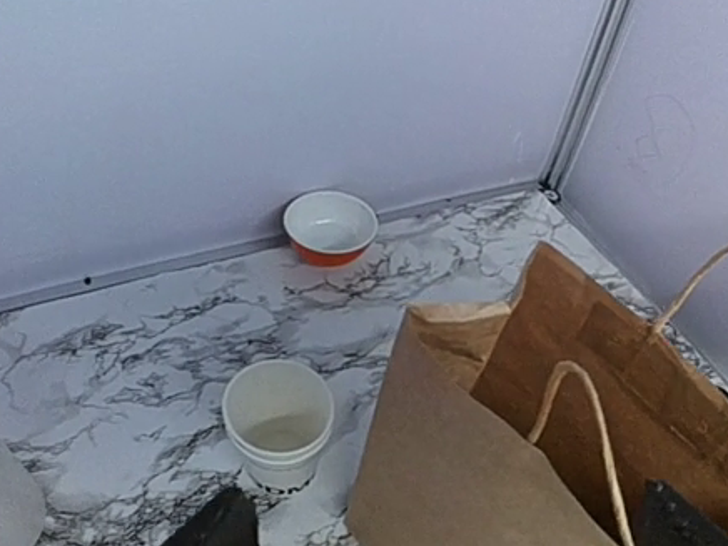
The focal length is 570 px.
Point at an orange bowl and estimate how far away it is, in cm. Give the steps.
Position in the image: (331, 224)
Endpoints: (286, 228), (376, 228)
Size in pixels = 376 − 286 = 90 px
True size ≈ 11.4 cm
Distance from the camera = focal length × true size ÷ size in pixels = 570 × 11.4 ÷ 90 = 72.2 cm
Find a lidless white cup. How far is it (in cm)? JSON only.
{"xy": [279, 411], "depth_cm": 45.9}
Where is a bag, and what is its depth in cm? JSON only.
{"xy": [480, 525], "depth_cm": 27.3}
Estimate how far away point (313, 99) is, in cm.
64.9
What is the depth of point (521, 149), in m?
0.916
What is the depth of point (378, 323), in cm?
65.9
